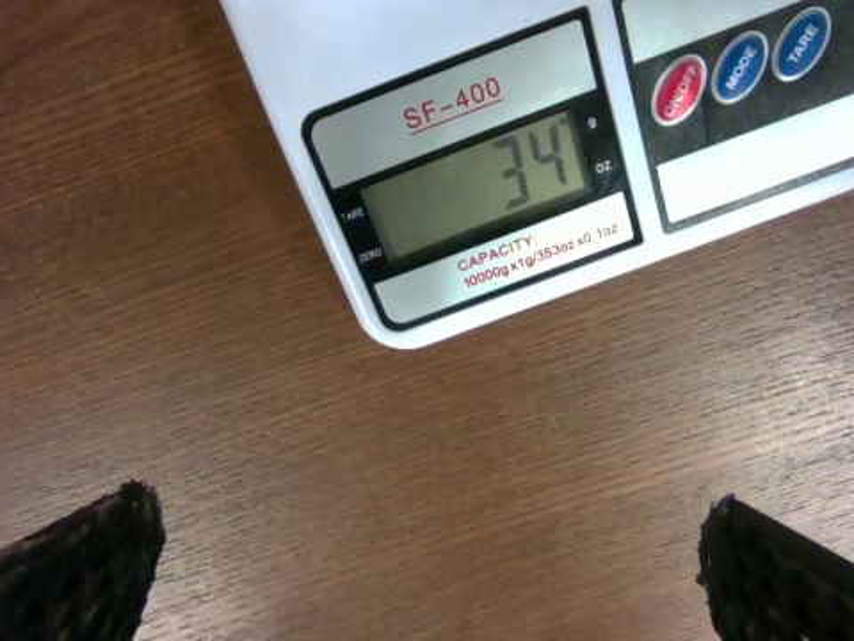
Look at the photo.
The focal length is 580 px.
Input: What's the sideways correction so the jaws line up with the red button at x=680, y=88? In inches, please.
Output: Approximately 2.2 in right.
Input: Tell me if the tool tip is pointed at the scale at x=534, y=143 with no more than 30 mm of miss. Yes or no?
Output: no
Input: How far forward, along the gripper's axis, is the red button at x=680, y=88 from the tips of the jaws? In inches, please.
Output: It's 2.9 in.
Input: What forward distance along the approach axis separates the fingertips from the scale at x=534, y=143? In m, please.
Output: About 0.070 m, forward only.
